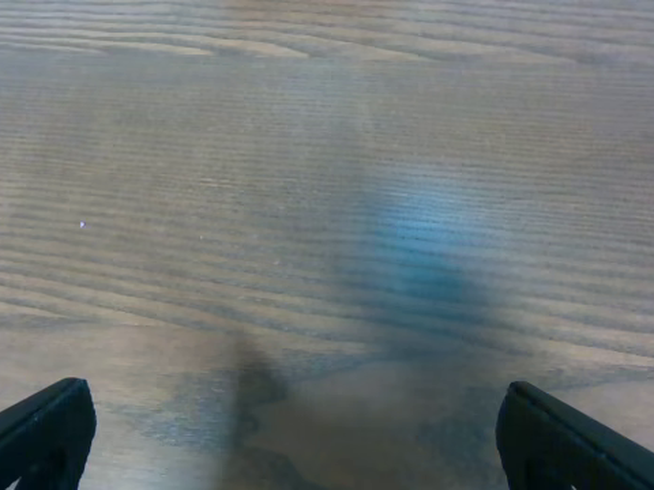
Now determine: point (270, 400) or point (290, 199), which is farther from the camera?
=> point (290, 199)
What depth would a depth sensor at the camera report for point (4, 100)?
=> 25.9 cm
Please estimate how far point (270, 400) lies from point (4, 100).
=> 25.0 cm
